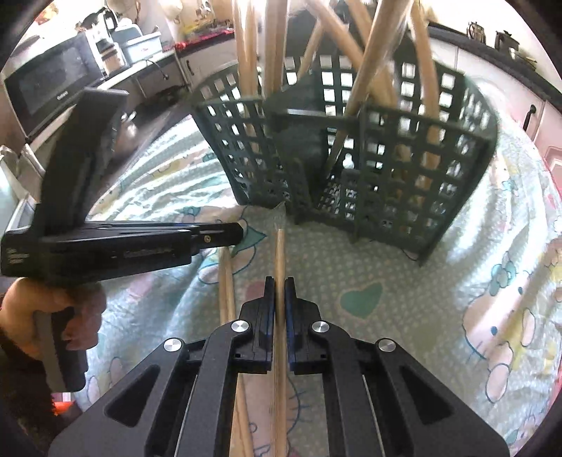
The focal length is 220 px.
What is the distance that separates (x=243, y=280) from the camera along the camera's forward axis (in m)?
0.16

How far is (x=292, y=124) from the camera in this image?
0.342 ft

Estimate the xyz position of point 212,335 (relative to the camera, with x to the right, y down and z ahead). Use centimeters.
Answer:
(-2.5, 3.9, 7.2)

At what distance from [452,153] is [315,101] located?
10.4 cm

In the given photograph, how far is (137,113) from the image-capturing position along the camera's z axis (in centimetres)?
101.5

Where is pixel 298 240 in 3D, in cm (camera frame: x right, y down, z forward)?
(1.5, 0.7, 16.7)

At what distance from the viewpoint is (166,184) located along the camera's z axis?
251mm

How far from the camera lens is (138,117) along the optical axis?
3.358 feet

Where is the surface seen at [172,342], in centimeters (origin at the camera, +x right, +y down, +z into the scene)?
(-3.9, 4.1, 6.5)

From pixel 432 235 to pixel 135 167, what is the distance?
41.8cm

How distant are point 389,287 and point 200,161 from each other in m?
0.26

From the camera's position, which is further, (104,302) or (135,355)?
(135,355)

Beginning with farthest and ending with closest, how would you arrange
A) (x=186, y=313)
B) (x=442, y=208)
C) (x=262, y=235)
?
(x=262, y=235), (x=186, y=313), (x=442, y=208)

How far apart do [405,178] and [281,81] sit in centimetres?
8.2

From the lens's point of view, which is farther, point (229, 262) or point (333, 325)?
point (229, 262)

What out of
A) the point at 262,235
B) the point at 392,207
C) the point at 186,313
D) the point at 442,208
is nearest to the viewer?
the point at 442,208

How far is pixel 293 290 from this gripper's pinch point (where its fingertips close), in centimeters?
2.3

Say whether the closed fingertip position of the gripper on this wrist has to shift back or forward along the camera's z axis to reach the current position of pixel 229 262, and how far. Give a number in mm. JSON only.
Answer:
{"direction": "forward", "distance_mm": 36}

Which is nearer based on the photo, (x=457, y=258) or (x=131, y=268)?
(x=131, y=268)

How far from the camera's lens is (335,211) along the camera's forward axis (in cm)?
15.7

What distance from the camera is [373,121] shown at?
8.0 centimetres

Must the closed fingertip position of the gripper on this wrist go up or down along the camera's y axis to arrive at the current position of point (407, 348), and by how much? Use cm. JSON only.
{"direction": "down", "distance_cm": 3.7}

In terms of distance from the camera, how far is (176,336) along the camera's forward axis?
13.7 centimetres

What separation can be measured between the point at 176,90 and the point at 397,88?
1.36 metres

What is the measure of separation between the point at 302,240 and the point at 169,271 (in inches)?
4.76

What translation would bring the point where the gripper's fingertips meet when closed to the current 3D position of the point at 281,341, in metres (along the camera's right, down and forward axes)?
(0.000, 0.025, -0.019)

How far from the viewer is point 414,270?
132 millimetres
